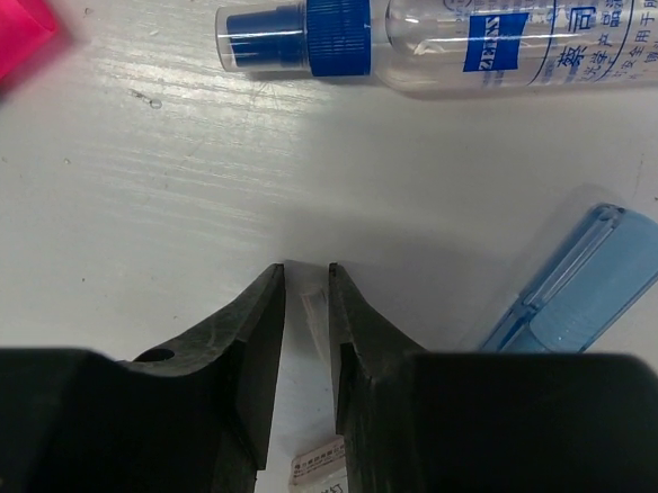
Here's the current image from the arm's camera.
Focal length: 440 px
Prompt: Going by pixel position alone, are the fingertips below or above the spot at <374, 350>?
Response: Above.

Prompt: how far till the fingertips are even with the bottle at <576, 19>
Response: 22 millimeters.

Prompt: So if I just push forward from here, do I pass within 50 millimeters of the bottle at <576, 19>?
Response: No.

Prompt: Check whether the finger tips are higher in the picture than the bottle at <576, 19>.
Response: No.

